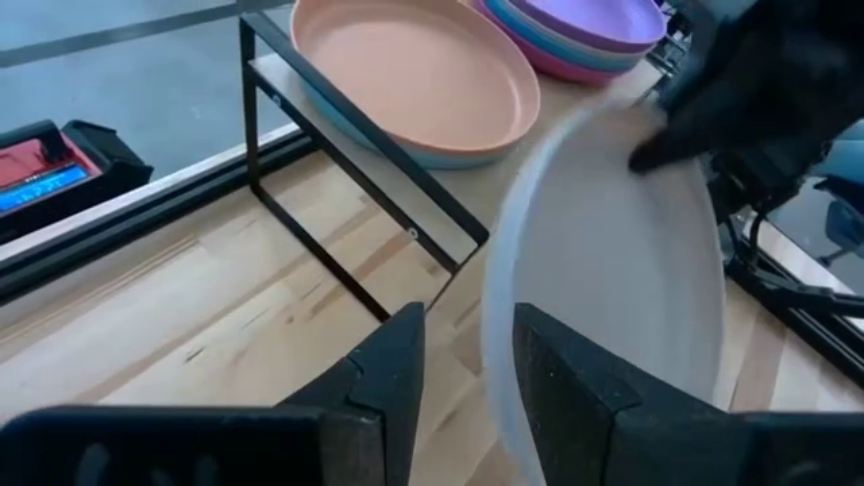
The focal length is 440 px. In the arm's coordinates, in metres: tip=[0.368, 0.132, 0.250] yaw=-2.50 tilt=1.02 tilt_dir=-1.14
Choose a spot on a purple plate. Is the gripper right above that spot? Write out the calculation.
Purple plate: at (618, 26)
Going straight down, the gripper lands at: (332, 481)
Error right in the image ≈ 0.198 m
Error up in the image ≈ 0.377 m
Image right, in the arm's axes = (cos(yaw), sin(yaw)) = (cos(-2.50), sin(-2.50)) = (-0.801, -0.598)
Image up, in the arm's axes = (-sin(yaw), cos(yaw)) = (0.598, -0.801)
Move = error right × image right + error up × image up = 0.198 × (-0.801, -0.598) + 0.377 × (0.598, -0.801) = (0.067, -0.420) m
New position = tip + move = (0.368, 0.132) + (0.067, -0.420) = (0.435, -0.288) m
Distance to move = √(0.067² + (-0.420)²) = 0.425 m
Lined up (within 0.02 m)? 0.425 ≥ 0.02, so no
